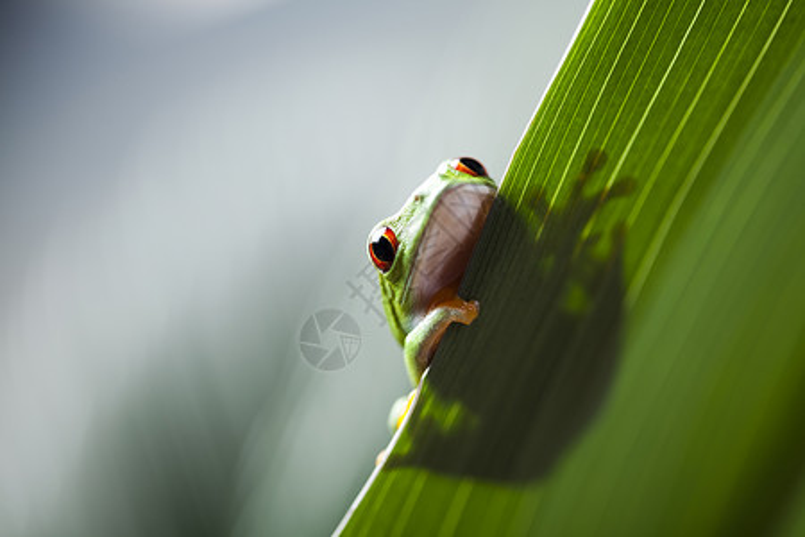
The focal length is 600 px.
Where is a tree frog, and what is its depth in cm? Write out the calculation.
Location: (432, 258)
Edge pixels: (392, 412), (458, 158)
Size in pixels = √((458 − 392)² + (412 − 158)²) = 262 px
Real size ≈ 2.9 cm
Depth = focal length × real size ÷ size in pixels = 600 × 2.9 ÷ 262 = 6.6 cm
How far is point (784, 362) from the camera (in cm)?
3.6
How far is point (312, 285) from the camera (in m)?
0.087
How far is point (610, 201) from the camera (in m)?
0.042
